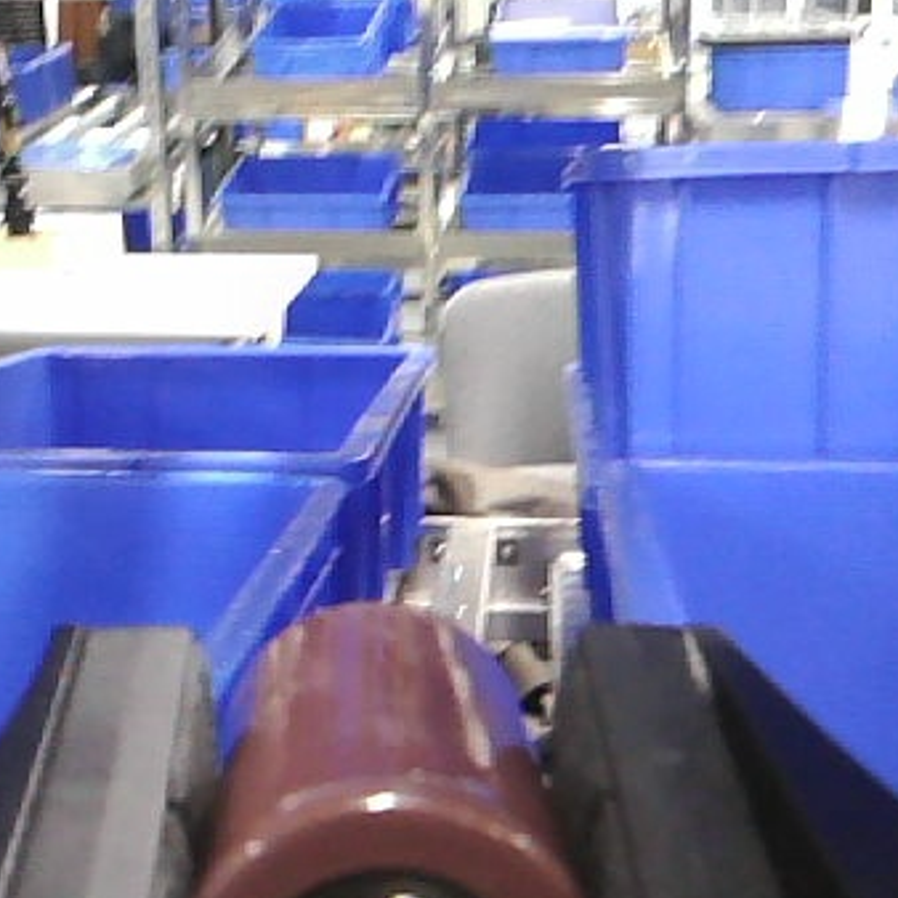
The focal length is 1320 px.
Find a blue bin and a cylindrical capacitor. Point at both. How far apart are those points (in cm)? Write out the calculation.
Blue bin: pixel (325, 413), depth ≈ 106.6 cm
Cylindrical capacitor: pixel (386, 872), depth ≈ 9.5 cm
Difference across the image ≈ 4.7 cm
Depth difference = 106.6 - 9.5 = 97.1 cm
Distance = √(difference across the image² + depth difference²) = √(4.7² + 97.1²) = 97.2 cm
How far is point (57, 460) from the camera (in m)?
0.649
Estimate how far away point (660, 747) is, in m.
0.100
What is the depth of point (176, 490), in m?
0.620
